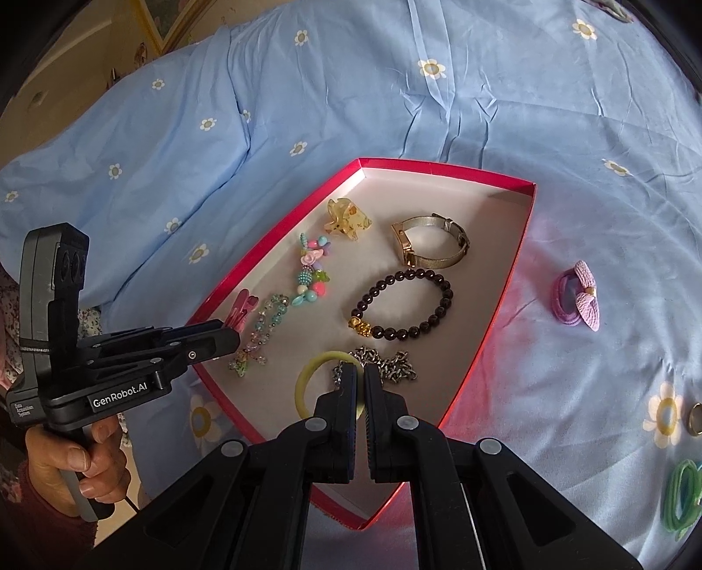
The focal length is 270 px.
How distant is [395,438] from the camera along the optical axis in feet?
0.235

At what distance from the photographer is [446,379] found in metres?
0.145

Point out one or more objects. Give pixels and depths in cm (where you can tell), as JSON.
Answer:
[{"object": "silver chain", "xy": [388, 366]}, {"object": "red-walled cardboard box", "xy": [468, 311], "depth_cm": 16.7}, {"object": "blue flowered bedsheet", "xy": [351, 97], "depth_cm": 41.8}, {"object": "yellow-green rubber hair ring", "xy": [314, 373]}]

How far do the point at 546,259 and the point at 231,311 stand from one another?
0.249m

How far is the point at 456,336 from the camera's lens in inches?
6.27

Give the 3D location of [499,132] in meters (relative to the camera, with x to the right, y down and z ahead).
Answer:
(0.213, -0.251, 0.302)

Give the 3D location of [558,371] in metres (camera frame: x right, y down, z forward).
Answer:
(0.117, 0.041, 0.120)

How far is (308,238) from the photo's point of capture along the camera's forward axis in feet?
0.888

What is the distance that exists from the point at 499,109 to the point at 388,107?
0.195 meters

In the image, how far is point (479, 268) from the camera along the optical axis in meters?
0.185

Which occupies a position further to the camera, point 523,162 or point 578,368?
point 523,162

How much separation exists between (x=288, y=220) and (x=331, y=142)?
0.315 metres

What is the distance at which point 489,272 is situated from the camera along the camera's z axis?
0.180m

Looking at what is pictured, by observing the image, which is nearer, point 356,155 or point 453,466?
point 453,466

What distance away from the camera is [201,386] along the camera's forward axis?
0.194 meters

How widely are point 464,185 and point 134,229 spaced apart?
0.675 m

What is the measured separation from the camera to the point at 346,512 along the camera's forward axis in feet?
0.335

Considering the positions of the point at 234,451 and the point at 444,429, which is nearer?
the point at 234,451
